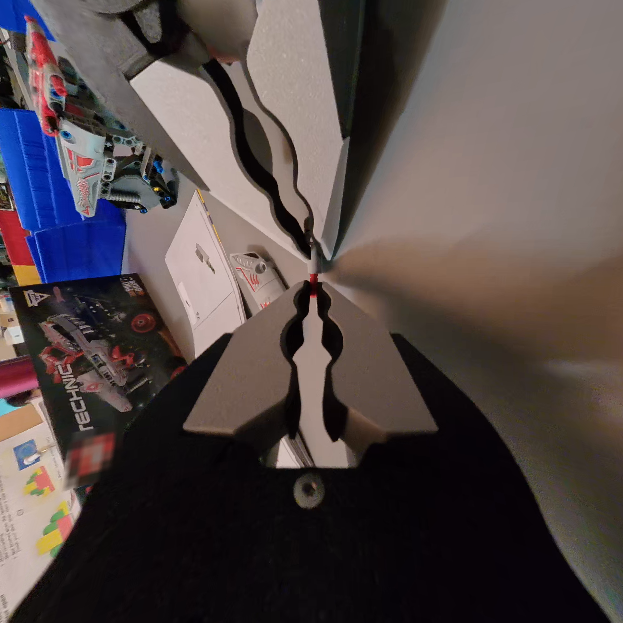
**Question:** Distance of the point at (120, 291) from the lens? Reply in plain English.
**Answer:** Roughly 15.2 inches from the viewpoint.

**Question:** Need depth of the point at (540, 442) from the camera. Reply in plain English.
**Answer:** 4.2 inches or so.

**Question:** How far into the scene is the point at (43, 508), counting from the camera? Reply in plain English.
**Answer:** I'd estimate 13.1 inches.

